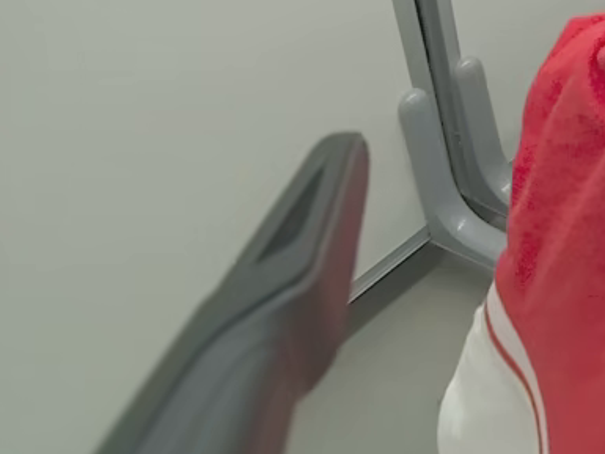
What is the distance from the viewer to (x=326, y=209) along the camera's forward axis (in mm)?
93

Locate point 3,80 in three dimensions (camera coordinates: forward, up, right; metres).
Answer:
(0.581, 0.101, -0.195)

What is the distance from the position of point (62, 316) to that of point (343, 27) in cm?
32.2

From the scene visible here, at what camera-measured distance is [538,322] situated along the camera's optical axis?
0.16m

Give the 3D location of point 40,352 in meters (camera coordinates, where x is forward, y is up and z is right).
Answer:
(0.672, -0.090, -0.187)

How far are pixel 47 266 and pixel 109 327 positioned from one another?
0.256 ft

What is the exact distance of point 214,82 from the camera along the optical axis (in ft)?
2.17

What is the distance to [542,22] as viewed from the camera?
0.84 meters

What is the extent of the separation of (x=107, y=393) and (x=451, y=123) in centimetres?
41.7

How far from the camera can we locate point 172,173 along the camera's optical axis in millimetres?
673

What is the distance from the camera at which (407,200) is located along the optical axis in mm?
834

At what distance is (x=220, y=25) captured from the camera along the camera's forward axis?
0.64 metres

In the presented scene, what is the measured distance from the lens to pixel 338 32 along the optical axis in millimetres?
705

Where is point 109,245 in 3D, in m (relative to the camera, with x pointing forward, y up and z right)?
(0.668, -0.011, -0.142)

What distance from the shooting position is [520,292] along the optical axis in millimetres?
166
